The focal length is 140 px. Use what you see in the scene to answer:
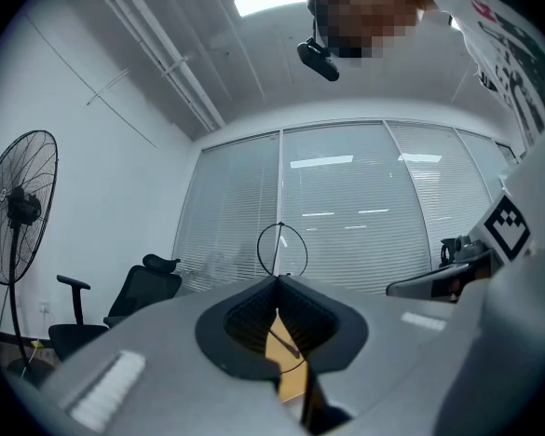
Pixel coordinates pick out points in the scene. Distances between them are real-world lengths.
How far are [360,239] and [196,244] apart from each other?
1356 mm

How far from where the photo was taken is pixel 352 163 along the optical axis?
1024 millimetres

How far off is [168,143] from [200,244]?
4.372 feet

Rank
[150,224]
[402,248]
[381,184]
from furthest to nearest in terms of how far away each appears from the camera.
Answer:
[150,224]
[381,184]
[402,248]

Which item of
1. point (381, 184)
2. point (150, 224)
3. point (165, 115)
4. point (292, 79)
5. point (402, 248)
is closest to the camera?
point (402, 248)

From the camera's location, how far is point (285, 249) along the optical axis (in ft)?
3.235

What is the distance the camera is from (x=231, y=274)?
3.423 feet

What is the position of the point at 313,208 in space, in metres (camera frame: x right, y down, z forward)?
(0.304, -0.071, 1.015)

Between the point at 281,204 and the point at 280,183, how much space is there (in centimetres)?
19.3

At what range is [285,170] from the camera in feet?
3.894

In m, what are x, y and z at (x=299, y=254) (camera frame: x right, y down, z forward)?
(0.185, 0.256, 0.946)

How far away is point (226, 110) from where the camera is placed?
1.846 meters

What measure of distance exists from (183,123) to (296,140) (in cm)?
167.1

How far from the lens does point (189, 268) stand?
3.819 feet

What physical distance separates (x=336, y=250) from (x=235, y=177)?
1.108 metres

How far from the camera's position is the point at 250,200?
1198 millimetres

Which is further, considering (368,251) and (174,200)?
(174,200)

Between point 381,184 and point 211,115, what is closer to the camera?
point 381,184

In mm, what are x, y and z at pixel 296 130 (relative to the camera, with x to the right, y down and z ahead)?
(252, -915, 1304)

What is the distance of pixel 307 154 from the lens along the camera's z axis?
1.174 m

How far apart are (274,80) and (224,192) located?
6.335ft

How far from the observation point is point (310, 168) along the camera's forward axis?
3.682ft

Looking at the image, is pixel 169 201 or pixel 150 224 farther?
pixel 169 201
